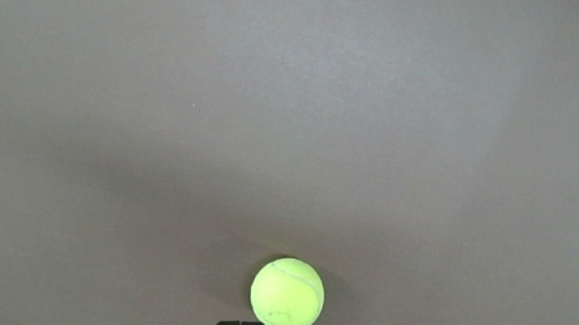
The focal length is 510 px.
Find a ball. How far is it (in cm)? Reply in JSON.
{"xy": [286, 294], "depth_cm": 43.9}
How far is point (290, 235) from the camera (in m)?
0.454
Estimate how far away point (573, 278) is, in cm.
45.5
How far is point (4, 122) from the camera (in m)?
0.443
